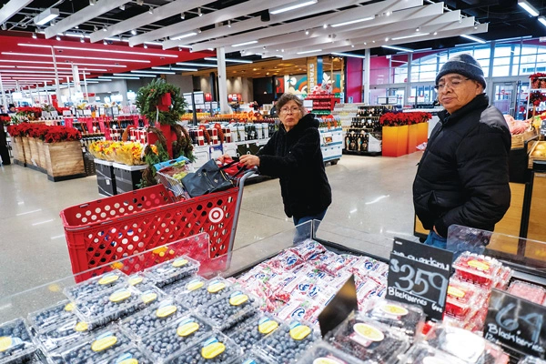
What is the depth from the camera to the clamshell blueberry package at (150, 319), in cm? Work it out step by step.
Opposite edges: (125, 332), (180, 304)
Actual span parallel to the image plane ≈ 21.8 cm
Span in the image = √((180 − 125)² + (332 − 304)²) = 62 px
Focal length ≈ 350 px
Depth = focal length × actual span ÷ span in the image = 350 × 21.8 ÷ 62 = 123.1 cm
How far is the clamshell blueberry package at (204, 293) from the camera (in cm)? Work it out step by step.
Opposite edges: (181, 304), (231, 282)
Actual span parallel to the image plane ≈ 21.7 cm
Span in the image = √((231 − 181)² + (304 − 282)²) = 55 px
Depth = focal length × actual span ÷ span in the image = 350 × 21.7 ÷ 55 = 138.1 cm
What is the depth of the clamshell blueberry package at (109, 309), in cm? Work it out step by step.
Opposite edges: (78, 317), (141, 293)
Actual span parallel to the image plane ≈ 24.8 cm
Span in the image = √((141 − 78)² + (317 − 293)²) = 67 px
Depth = focal length × actual span ÷ span in the image = 350 × 24.8 ÷ 67 = 129.6 cm
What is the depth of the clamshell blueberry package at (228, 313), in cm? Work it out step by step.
Opposite edges: (206, 321), (255, 299)
Actual span parallel to the image plane ≈ 19.8 cm
Span in the image = √((255 − 206)² + (321 − 299)²) = 54 px
Depth = focal length × actual span ÷ span in the image = 350 × 19.8 ÷ 54 = 128.3 cm
